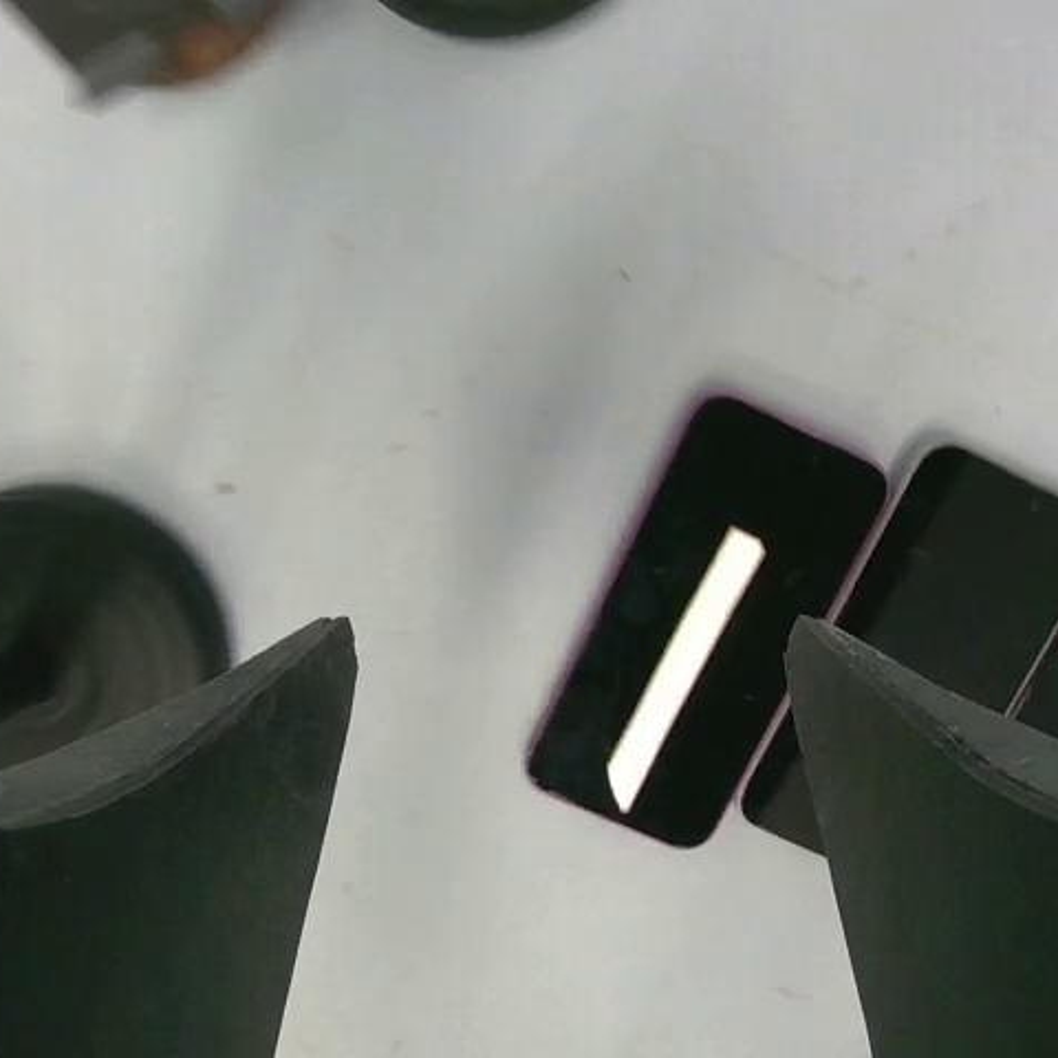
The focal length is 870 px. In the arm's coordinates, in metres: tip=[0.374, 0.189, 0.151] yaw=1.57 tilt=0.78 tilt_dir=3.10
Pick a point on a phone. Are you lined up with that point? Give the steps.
Phone: at (759, 516)
Spot straight below the gripper: (560, 540)
Error right in the picture ~ 0.066 m
Error up in the picture ~ 0.007 m
Picture right, in the arm's axes = (cos(yaw), sin(yaw)) = (cos(1.57), sin(1.57)) = (0.001, 1.000)
Picture up, in the arm's axes = (-sin(yaw), cos(yaw)) = (-1.000, 0.001)
Move = error right * picture right + error up * picture up = 0.066 * (0.001, 1.000) + 0.007 * (-1.000, 0.001) = (-0.007, 0.066) m
Target = tip + move = (0.374, 0.189) + (-0.007, 0.066) = (0.367, 0.255) m
Distance to move = sqrt((-0.007)**2 + 0.066**2) = 0.066 m
Lined up (within 0.02 m)? 0.066 >= 0.02, so no
